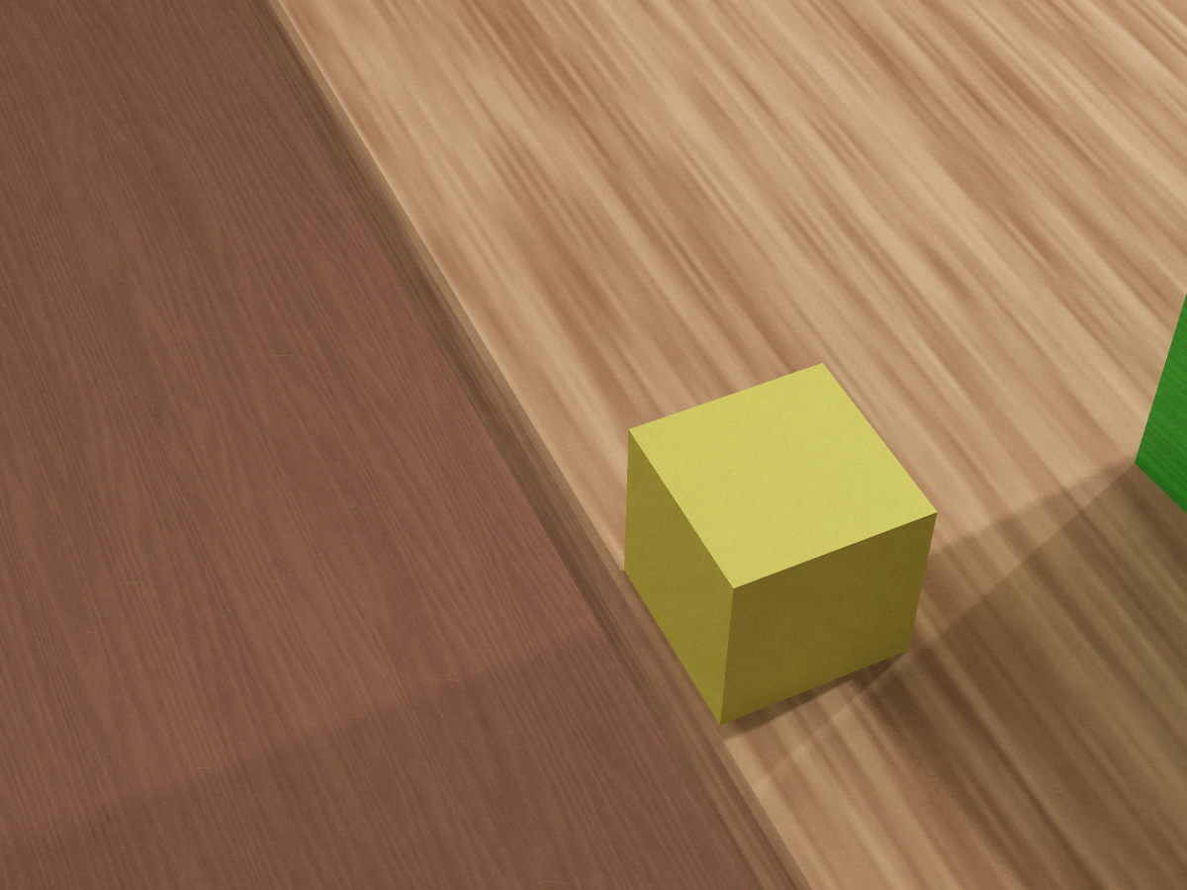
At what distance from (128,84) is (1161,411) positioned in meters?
1.673

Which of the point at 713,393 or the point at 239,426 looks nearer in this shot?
the point at 713,393

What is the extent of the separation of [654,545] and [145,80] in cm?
167.2

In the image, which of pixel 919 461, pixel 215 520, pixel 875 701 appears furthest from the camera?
pixel 215 520

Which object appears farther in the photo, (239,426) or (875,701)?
(239,426)

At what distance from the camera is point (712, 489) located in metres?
0.426

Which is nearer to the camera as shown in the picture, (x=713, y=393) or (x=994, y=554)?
(x=994, y=554)

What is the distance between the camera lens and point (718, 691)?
43.7 cm

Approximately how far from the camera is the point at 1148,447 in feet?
1.602

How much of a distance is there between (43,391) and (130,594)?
242 mm

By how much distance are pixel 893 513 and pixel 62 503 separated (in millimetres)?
1313

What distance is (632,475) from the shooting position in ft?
1.457

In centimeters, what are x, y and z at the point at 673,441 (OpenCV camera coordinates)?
(1.7, -0.1, 43.5)

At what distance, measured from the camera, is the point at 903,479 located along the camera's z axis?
42.8 cm

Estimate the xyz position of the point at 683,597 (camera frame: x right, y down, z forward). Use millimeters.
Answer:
(19, 33, 439)

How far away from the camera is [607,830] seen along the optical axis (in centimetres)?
144.0

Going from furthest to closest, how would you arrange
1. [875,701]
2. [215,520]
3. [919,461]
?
[215,520], [919,461], [875,701]

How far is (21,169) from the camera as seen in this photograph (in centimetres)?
191.7

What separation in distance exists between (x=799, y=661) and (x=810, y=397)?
5.7 cm

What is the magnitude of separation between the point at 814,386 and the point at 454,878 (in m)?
1.027

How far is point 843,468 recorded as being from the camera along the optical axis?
430 mm

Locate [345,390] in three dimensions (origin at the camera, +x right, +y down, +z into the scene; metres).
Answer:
(-0.210, -0.047, 1.727)

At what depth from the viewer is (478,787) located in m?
1.463
